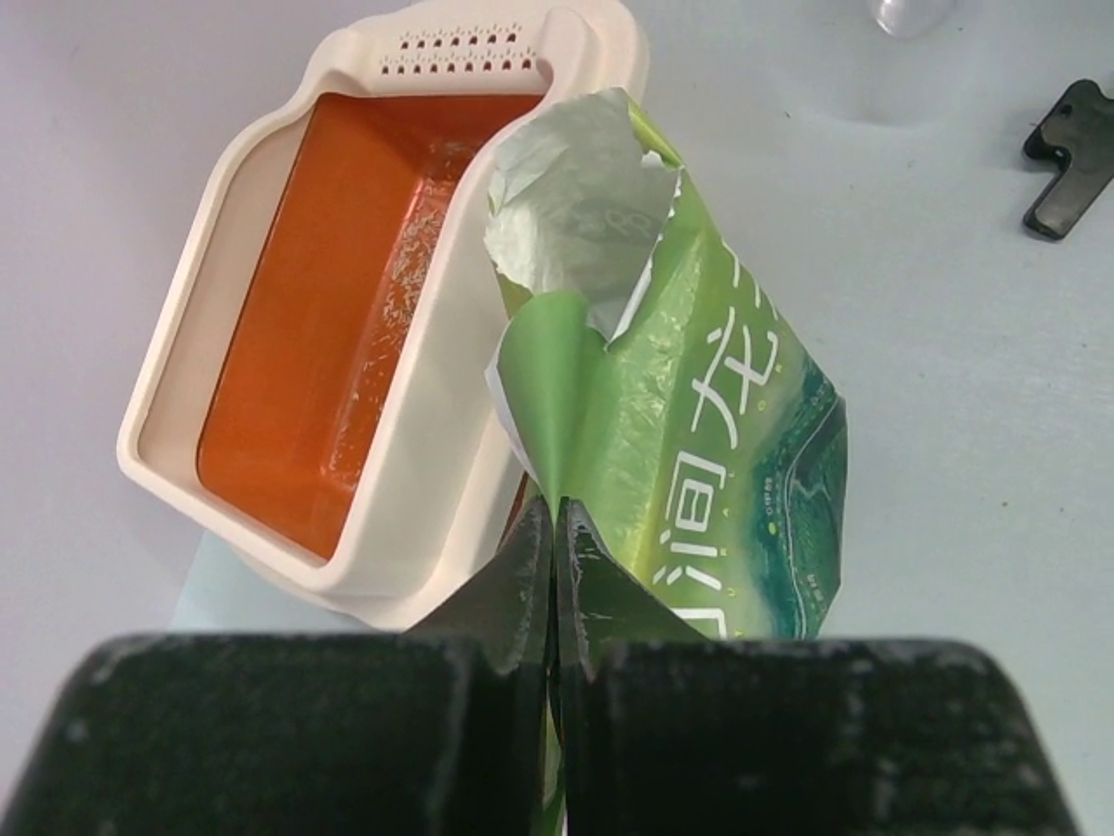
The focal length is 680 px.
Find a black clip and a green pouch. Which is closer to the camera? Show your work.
Black clip: pixel (1073, 138), depth ~ 34.3 cm
Green pouch: pixel (658, 396), depth ~ 19.6 cm
Comparison: 19.6 < 34.3
Answer: green pouch
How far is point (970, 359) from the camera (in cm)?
35.9
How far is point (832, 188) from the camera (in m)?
0.413
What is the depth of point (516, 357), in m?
0.162
